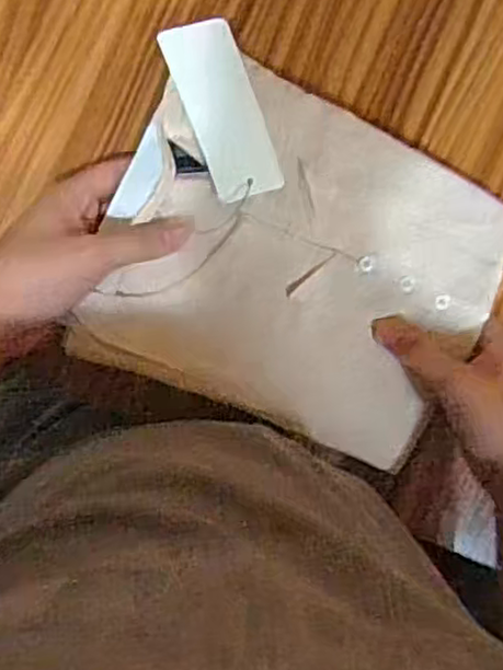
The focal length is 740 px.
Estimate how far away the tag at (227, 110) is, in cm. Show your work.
Edge pixels: (190, 24), (253, 196)
Real span ≈ 11.7 cm
Span in pixels = √((253 − 190)² + (196 − 24)²) = 183 px
Depth = focal length × real span / span in pixels = 740 × 11.7 / 183 = 47.3 cm
